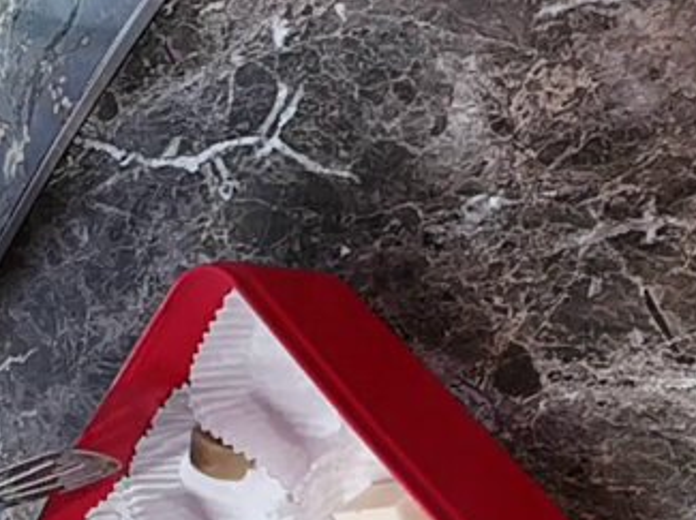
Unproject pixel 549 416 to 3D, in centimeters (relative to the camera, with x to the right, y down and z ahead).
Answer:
(6.3, 4.8, 22.0)

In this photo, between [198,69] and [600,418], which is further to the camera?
[198,69]

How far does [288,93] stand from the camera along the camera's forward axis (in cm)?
29.1

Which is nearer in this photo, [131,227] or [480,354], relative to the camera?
[480,354]

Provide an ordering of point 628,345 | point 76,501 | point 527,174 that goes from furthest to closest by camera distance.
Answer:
point 76,501 → point 527,174 → point 628,345

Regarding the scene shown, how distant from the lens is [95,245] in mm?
355

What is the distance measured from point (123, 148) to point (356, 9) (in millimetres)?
142

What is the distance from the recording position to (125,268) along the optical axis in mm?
340

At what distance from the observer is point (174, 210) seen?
0.323 meters

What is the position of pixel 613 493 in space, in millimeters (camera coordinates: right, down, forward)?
(81, 70, 206)

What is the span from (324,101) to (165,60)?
0.336 ft

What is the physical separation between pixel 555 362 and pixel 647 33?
0.355 feet

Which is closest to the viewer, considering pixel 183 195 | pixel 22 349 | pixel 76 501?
pixel 76 501

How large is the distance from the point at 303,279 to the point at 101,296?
0.498 ft

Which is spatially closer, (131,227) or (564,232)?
(564,232)

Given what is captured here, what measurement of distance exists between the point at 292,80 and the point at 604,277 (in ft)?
0.486

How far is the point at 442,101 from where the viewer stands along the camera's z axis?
252 mm

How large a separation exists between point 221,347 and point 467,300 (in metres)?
0.095

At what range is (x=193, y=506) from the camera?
296 mm

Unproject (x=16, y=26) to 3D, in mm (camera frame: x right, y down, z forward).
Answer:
(-206, -149, 414)

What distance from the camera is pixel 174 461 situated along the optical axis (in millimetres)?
300

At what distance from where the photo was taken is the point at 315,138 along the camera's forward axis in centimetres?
28.1

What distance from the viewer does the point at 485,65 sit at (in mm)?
243
